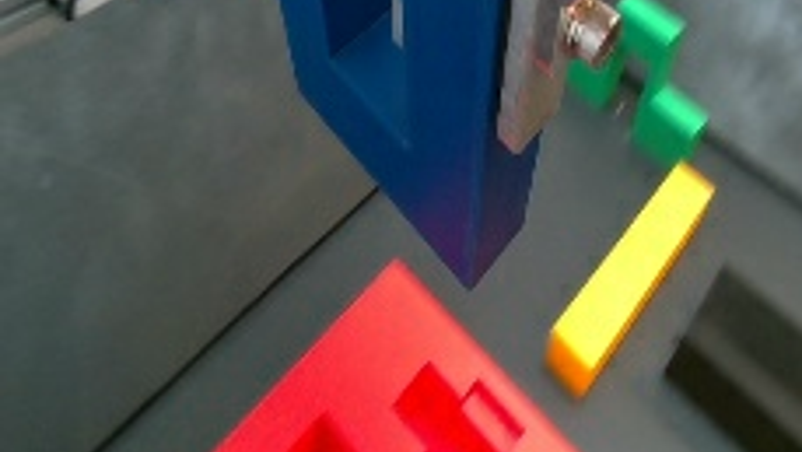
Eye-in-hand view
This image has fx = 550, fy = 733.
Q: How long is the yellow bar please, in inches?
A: 8.1 inches.
